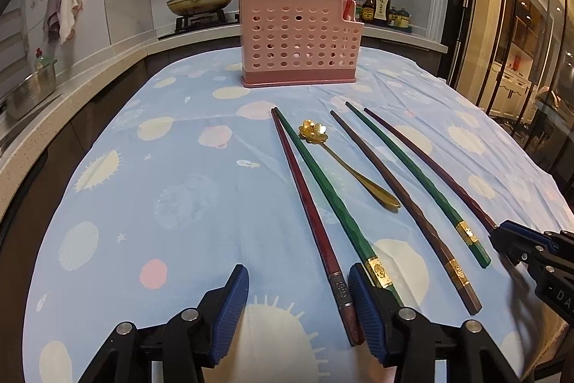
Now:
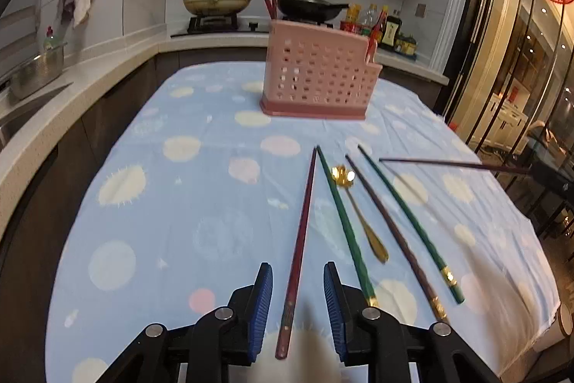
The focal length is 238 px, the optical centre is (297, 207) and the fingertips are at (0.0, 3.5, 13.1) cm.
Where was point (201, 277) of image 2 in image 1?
[158, 245]
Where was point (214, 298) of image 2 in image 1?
[166, 270]
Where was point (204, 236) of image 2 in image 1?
[165, 205]
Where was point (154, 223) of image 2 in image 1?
[120, 199]
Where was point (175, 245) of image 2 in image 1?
[137, 217]
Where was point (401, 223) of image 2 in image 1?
[400, 174]
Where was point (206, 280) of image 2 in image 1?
[163, 248]
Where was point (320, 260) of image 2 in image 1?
[295, 217]
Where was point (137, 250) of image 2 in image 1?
[102, 227]
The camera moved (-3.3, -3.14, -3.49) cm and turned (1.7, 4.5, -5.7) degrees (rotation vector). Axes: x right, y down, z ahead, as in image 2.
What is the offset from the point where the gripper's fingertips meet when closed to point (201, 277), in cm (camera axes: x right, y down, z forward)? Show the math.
In image 1: (158, 245)
Lens distortion: too large to triangulate
Estimated depth ~ 15.9 cm
Right of the camera ~ -7.0 cm
Down from the camera ~ 5.2 cm
Offset = (right, down, depth) - fingertips = (-7.0, 5.2, 15.9) - (0.0, 3.5, 13.1) = (-7.0, 1.7, 2.8) cm
If I closed now, would that point be between the fingertips? no
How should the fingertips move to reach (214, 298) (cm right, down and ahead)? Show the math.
In image 1: (166, 270)
Lens distortion: too large to triangulate
Estimated depth ~ 15.0 cm
Right of the camera ~ -5.8 cm
Down from the camera ~ 6.4 cm
Offset = (right, down, depth) - fingertips = (-5.8, 6.4, 15.0) - (0.0, 3.5, 13.1) = (-5.8, 2.9, 1.9) cm
If I closed now, would that point be between the fingertips? no
